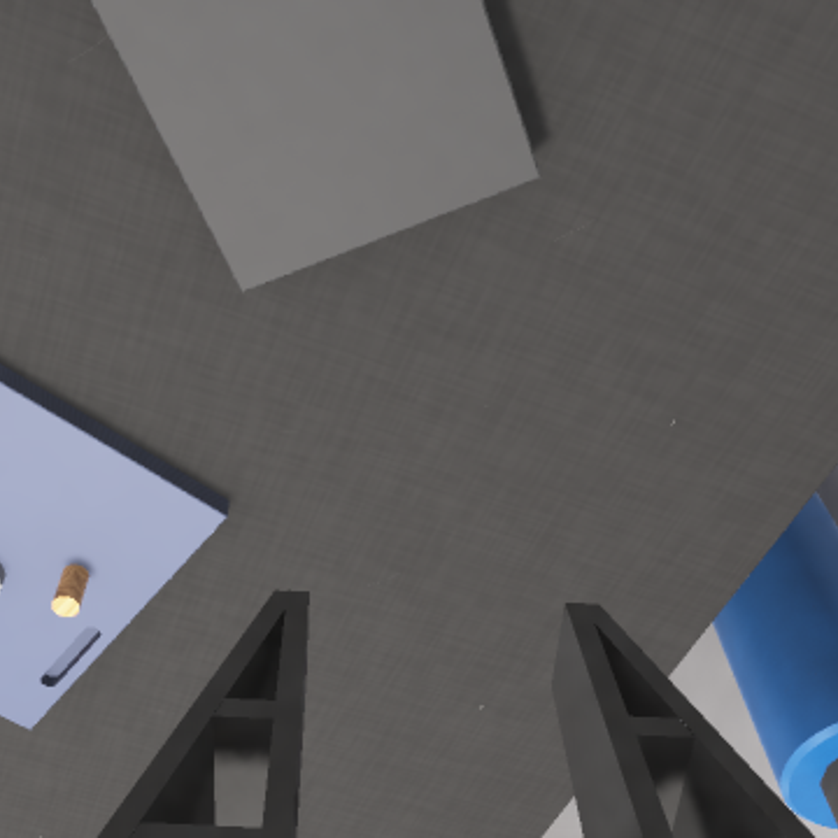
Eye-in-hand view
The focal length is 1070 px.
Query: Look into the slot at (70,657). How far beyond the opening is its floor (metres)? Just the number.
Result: 0.007
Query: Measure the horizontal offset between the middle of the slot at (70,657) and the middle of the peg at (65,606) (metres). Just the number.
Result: 0.052
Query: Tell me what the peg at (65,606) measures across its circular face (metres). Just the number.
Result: 0.012
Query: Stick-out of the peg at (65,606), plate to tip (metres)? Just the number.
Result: 0.020
